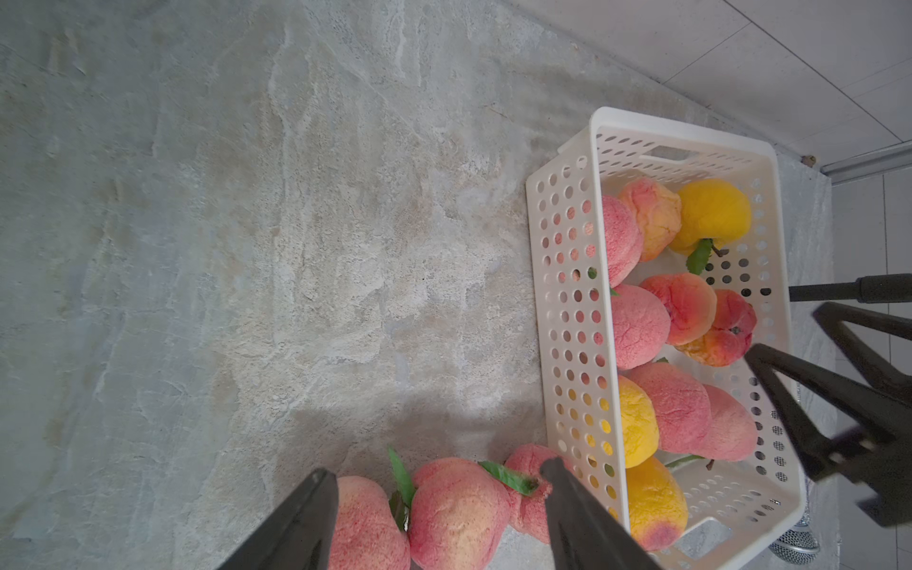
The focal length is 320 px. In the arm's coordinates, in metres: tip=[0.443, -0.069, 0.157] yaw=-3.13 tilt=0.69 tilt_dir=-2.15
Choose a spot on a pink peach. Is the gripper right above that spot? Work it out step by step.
Pink peach: pixel (641, 319)
Spot straight below the gripper: (360, 389)
Offset right in the image ≈ 0.202 m
Offset up in the image ≈ 0.046 m
Image right, in the arm's axes = (cos(yaw), sin(yaw)) = (cos(-3.13), sin(-3.13)) = (-1.000, -0.012)
Image up, in the arm's axes = (-sin(yaw), cos(yaw)) = (0.012, -1.000)
Move = offset right · image right + offset up · image up = 0.202 · (-1.000, -0.012) + 0.046 · (0.012, -1.000) = (-0.201, -0.048) m
Target = tip + move = (0.443, -0.069) + (-0.201, -0.048) = (0.242, -0.117) m
Length of the move = √((-0.201)² + (-0.048)²) = 0.207 m
Lined up (within 0.02 m)? 0.207 ≥ 0.02, so no
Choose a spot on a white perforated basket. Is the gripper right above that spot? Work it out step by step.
White perforated basket: pixel (748, 495)
Spot straight below the gripper: (360, 389)
Offset right in the image ≈ 0.377 m
Offset up in the image ≈ -0.118 m
Image right, in the arm's axes = (cos(yaw), sin(yaw)) = (cos(-3.13), sin(-3.13)) = (-1.000, -0.012)
Image up, in the arm's axes = (-sin(yaw), cos(yaw)) = (0.012, -1.000)
Move = offset right · image right + offset up · image up = 0.377 · (-1.000, -0.012) + (-0.118) · (0.012, -1.000) = (-0.378, 0.113) m
Target = tip + move = (0.443, -0.069) + (-0.378, 0.113) = (0.065, 0.044) m
Length of the move = √((-0.378)² + 0.113²) = 0.395 m
Lined up (within 0.02 m)? 0.395 ≥ 0.02, so no
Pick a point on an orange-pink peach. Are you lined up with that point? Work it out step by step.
Orange-pink peach: pixel (460, 503)
Spot straight below the gripper: (360, 389)
Offset right in the image ≈ 0.049 m
Offset up in the image ≈ -0.056 m
Image right, in the arm's axes = (cos(yaw), sin(yaw)) = (cos(-3.13), sin(-3.13)) = (-1.000, -0.012)
Image up, in the arm's axes = (-sin(yaw), cos(yaw)) = (0.012, -1.000)
Move = offset right · image right + offset up · image up = 0.049 · (-1.000, -0.012) + (-0.056) · (0.012, -1.000) = (-0.050, 0.055) m
Target = tip + move = (0.443, -0.069) + (-0.050, 0.055) = (0.393, -0.014) m
Length of the move = √((-0.050)² + 0.055²) = 0.074 m
Lined up (within 0.02 m)? 0.074 ≥ 0.02, so no
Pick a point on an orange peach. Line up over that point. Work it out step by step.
Orange peach: pixel (682, 291)
Spot straight below the gripper: (360, 389)
Offset right in the image ≈ 0.263 m
Offset up in the image ≈ 0.069 m
Image right, in the arm's axes = (cos(yaw), sin(yaw)) = (cos(-3.13), sin(-3.13)) = (-1.000, -0.012)
Image up, in the arm's axes = (-sin(yaw), cos(yaw)) = (0.012, -1.000)
Move = offset right · image right + offset up · image up = 0.263 · (-1.000, -0.012) + 0.069 · (0.012, -1.000) = (-0.262, -0.072) m
Target = tip + move = (0.443, -0.069) + (-0.262, -0.072) = (0.181, -0.141) m
Length of the move = √((-0.262)² + (-0.072)²) = 0.272 m
Lined up to begin with (within 0.02 m)? 0.272 ≥ 0.02, so no
